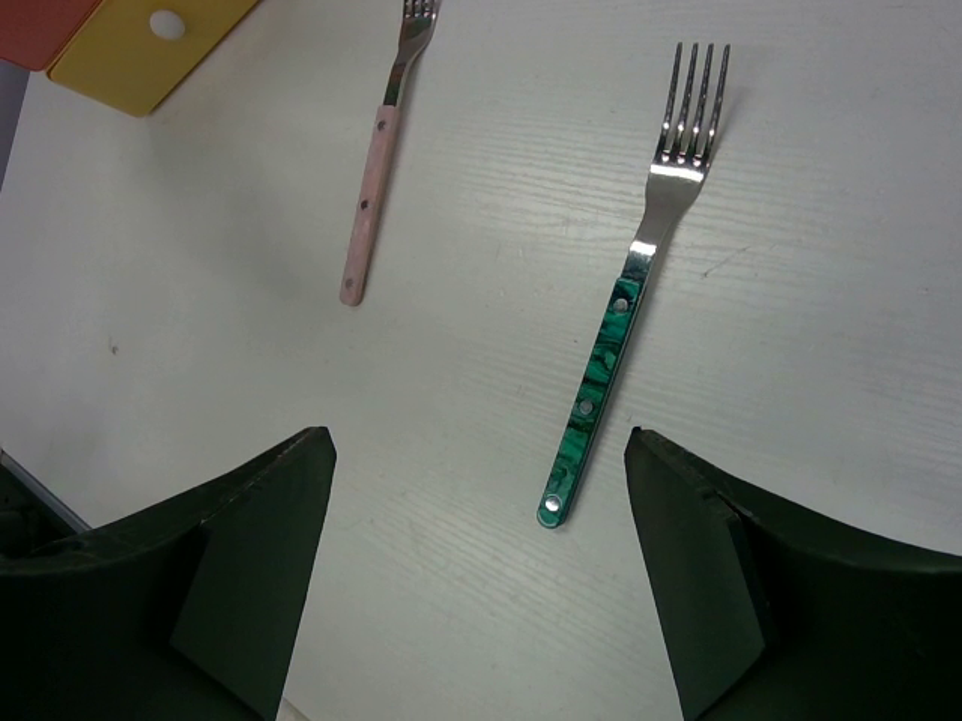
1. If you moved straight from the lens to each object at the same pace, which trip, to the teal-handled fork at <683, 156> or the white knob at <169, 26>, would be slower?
the white knob
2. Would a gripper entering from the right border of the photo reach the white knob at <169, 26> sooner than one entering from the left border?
no
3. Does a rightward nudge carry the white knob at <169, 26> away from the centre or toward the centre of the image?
toward the centre
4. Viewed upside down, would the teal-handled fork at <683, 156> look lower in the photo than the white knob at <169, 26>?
no
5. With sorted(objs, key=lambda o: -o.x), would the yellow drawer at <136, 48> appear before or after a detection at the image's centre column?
after
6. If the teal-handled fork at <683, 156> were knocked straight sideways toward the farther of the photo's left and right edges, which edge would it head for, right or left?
left
